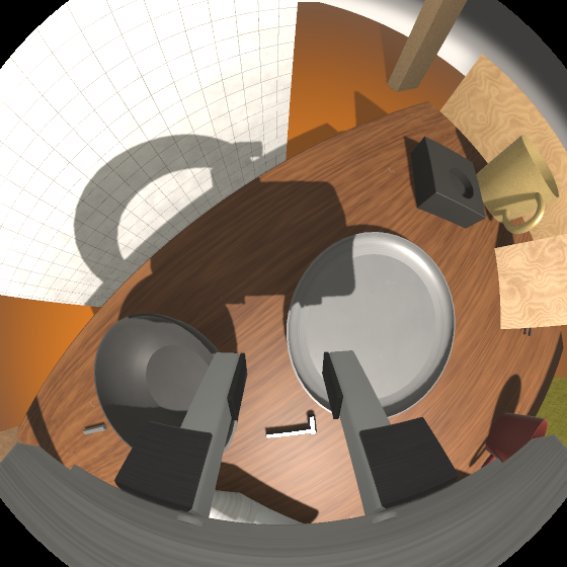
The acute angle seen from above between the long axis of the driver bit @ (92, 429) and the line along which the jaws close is 26 degrees.
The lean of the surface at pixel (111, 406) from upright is 9 degrees.
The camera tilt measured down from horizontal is 82 degrees.
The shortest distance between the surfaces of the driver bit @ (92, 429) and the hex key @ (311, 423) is 16.6 centimeters.
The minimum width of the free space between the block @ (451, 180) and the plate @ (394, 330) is 4.9 centimeters.
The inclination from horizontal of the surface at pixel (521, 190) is 89 degrees.
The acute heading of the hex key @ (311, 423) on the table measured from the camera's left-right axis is 7 degrees.
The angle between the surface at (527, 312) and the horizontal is 62 degrees.
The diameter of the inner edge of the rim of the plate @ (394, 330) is 14.4 centimeters.
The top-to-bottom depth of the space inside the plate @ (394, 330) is 1.1 centimeters.
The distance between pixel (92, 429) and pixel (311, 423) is 22.4 centimeters.
